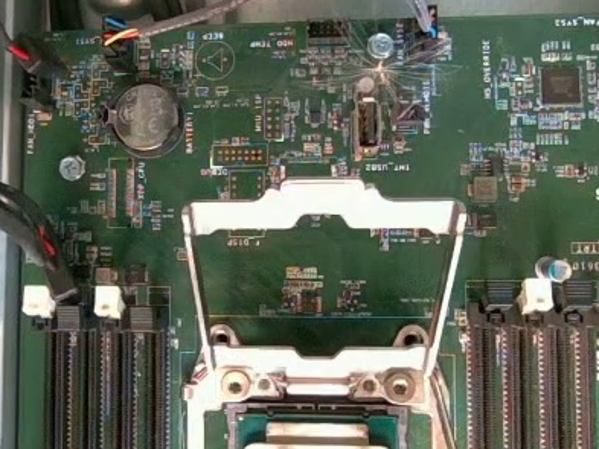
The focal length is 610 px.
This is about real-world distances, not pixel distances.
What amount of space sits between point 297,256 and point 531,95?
81mm

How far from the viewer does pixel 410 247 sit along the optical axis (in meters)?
0.175

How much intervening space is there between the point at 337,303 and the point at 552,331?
0.060 m

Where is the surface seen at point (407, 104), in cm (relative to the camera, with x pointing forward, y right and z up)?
(17.5, 3.0, 3.4)

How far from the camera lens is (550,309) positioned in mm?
170

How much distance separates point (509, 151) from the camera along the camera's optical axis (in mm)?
178

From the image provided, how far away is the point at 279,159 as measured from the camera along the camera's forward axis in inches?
6.87

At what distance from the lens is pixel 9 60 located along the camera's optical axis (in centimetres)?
16.8

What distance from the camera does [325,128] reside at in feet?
0.576

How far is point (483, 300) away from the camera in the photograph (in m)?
0.175

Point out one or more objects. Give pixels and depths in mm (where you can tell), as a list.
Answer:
- green motherboard [262,90]: 175 mm
- cpu cover [323,216]

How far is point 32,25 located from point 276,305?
0.115m

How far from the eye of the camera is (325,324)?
17.4cm

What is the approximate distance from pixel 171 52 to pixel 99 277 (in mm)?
69

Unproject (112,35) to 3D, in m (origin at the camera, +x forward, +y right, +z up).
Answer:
(0.161, -0.051, 0.051)
